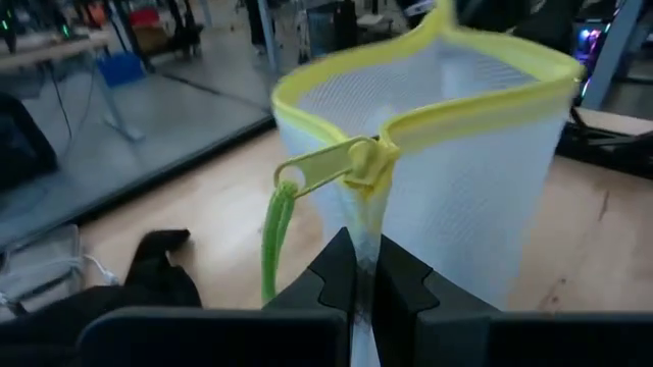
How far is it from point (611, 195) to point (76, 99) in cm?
312.4

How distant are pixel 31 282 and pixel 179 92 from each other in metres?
3.39

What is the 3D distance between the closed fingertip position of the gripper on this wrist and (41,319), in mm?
290

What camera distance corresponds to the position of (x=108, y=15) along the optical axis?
3.50 m

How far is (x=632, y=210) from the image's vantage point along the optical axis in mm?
382

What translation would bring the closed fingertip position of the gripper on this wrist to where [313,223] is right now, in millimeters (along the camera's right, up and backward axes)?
(-29, -28, -305)

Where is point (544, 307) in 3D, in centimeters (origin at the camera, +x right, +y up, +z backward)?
(19.6, -11.0, -29.7)

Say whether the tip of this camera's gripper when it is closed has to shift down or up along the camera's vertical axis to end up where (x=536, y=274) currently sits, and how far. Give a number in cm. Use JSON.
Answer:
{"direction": "down", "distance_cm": 6.9}

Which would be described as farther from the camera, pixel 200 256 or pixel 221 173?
pixel 221 173

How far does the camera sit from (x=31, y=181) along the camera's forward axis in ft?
6.92

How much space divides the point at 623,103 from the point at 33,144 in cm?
392.7

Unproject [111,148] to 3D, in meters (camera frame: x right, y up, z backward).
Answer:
(-1.608, 0.283, -2.425)

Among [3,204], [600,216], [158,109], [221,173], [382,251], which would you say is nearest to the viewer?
[382,251]

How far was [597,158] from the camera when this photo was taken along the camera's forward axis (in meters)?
0.45

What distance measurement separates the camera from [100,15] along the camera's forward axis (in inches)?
135.04

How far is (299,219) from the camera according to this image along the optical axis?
0.42 metres

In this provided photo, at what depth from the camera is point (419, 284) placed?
0.222 ft

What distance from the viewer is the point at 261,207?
0.45m

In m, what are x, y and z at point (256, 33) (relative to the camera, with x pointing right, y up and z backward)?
(-0.855, 1.817, -3.891)

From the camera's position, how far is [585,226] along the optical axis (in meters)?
0.37

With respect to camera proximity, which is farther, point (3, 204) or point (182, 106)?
point (182, 106)

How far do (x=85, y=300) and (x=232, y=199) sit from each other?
223 millimetres

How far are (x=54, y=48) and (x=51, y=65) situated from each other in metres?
0.26

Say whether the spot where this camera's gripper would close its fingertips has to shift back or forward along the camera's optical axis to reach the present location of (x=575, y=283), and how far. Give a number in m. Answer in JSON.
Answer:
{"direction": "forward", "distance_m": 0.203}

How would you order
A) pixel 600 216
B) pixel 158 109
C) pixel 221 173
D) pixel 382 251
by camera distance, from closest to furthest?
pixel 382 251 → pixel 600 216 → pixel 221 173 → pixel 158 109

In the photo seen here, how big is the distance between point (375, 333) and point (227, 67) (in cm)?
420.0
